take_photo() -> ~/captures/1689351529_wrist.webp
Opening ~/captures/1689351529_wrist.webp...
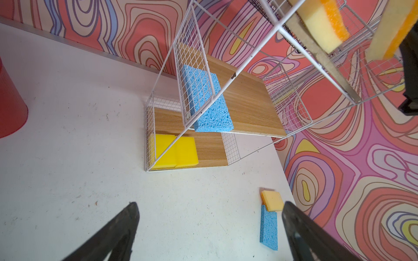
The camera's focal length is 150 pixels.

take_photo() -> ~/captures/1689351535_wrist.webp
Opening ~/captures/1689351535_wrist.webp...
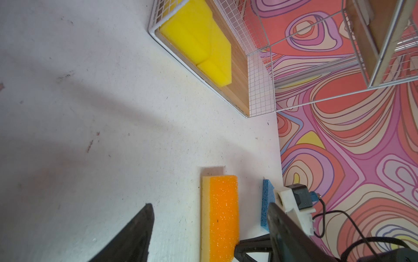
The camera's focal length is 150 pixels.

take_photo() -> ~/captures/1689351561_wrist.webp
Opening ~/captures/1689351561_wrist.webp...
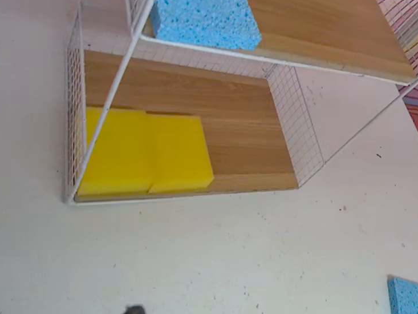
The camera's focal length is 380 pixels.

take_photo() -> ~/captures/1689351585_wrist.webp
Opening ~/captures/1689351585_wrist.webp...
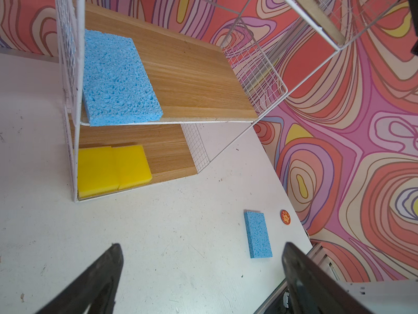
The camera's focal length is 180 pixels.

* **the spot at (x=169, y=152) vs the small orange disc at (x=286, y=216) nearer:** the spot at (x=169, y=152)
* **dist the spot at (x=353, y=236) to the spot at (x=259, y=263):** 38.3 cm
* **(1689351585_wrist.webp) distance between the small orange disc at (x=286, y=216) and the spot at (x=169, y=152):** 49.0 cm
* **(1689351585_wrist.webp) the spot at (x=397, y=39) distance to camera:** 51.7 cm
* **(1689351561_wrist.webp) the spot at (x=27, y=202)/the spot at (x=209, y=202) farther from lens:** the spot at (x=209, y=202)
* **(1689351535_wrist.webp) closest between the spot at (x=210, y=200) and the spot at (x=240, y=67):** the spot at (x=210, y=200)
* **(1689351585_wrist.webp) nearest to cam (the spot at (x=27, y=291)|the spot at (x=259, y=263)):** the spot at (x=27, y=291)
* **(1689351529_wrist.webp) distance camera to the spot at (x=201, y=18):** 48.3 cm
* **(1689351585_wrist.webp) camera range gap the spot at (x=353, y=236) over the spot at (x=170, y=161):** 15.9 cm
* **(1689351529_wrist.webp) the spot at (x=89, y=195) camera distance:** 31.3 cm
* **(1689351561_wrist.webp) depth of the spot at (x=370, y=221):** 60.7 cm
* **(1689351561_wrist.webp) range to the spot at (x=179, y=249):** 47.2 cm
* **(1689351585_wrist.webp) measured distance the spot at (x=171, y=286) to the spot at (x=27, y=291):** 23.4 cm
